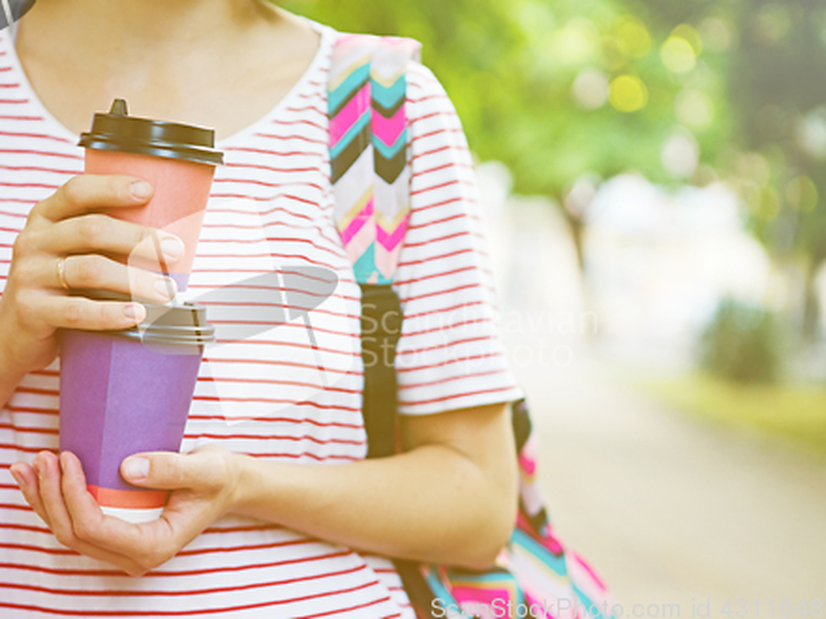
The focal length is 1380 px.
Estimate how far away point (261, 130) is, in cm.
110.1
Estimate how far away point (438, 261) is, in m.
1.09
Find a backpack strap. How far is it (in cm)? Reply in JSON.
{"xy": [372, 203], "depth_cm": 108.6}
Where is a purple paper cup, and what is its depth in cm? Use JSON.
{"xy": [124, 409], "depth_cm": 90.9}
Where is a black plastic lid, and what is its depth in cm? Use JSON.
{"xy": [151, 137], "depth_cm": 89.1}
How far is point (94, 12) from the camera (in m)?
1.12
